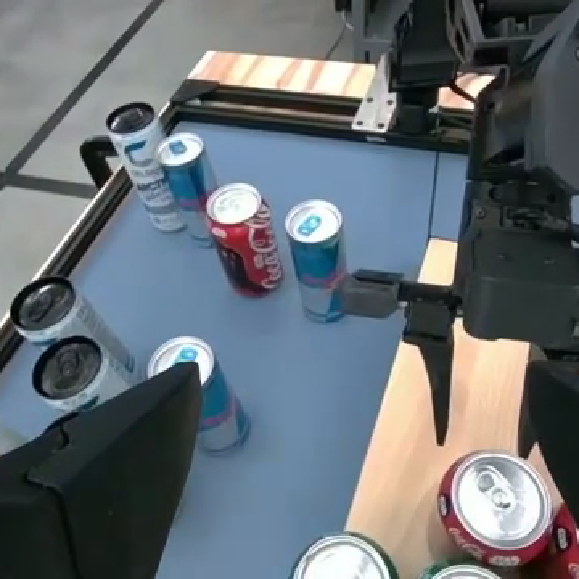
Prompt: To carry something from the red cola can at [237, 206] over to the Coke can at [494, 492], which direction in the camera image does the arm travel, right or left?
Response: Right.

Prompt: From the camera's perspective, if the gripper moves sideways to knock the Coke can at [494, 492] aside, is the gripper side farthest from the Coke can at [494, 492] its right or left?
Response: Left.

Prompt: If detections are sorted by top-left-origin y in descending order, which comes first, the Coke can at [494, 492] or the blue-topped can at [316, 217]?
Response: The Coke can.

